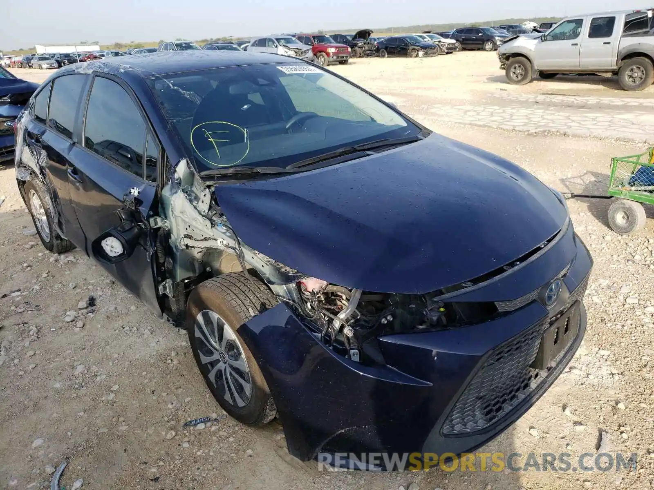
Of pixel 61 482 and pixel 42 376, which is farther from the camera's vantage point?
pixel 42 376

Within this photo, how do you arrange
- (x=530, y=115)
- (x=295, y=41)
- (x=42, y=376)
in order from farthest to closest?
(x=295, y=41)
(x=530, y=115)
(x=42, y=376)

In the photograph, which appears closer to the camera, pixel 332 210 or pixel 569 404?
pixel 332 210

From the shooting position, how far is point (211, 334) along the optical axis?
2.44 metres

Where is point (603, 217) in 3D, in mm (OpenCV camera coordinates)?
(2796, -279, 4816)

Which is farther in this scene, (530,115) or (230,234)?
(530,115)

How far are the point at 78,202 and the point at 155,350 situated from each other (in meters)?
1.19

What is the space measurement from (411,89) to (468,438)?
13.4 m

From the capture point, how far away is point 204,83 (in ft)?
9.60

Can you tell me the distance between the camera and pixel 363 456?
1872mm

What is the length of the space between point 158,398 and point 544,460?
2.07m

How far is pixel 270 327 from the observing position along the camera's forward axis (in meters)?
1.99

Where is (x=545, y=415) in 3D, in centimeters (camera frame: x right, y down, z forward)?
(117, 91, 254)

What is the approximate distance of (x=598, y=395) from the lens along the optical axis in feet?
8.71

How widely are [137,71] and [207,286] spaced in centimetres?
153

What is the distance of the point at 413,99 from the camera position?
12.1 meters

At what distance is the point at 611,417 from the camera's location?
2510 mm

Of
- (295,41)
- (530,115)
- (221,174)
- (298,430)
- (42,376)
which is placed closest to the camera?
(298,430)

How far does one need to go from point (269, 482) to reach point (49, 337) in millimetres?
2123

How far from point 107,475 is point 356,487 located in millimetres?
1192

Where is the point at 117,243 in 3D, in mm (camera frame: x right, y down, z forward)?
(-1173, -6, 2670)

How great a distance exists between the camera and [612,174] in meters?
4.49

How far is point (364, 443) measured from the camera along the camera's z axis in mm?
1854
